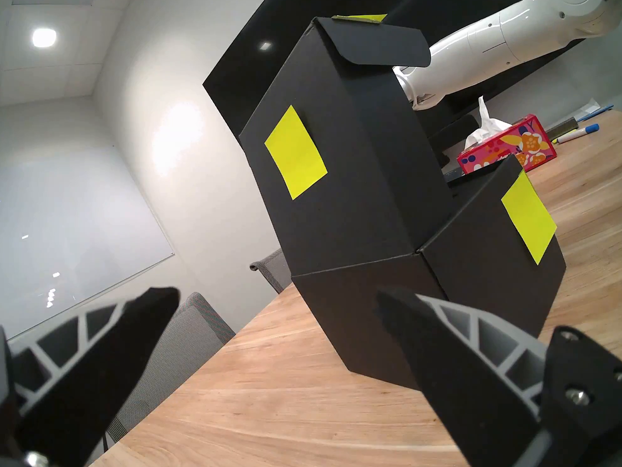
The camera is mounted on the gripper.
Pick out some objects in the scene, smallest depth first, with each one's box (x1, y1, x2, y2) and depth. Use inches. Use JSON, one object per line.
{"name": "black cardboard box", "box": [240, 18, 565, 388], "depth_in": 9.7}
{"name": "yellow sticky note", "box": [502, 171, 557, 264], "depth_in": 11.3}
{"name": "yellow sticky note", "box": [265, 105, 327, 200], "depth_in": 12.5}
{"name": "red tissue box", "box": [457, 114, 557, 174], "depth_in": 27.4}
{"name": "gray office chair", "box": [107, 292, 234, 442], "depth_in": 36.7}
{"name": "gray office chair", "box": [250, 248, 292, 293], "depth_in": 50.4}

